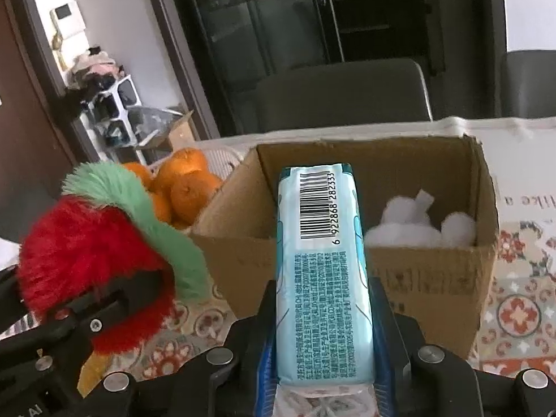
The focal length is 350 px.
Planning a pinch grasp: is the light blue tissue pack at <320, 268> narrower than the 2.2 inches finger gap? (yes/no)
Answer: Yes.
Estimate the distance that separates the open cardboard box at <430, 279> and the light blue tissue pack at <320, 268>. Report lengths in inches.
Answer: 5.8 inches.
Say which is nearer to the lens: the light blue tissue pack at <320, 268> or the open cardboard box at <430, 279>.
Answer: The light blue tissue pack.
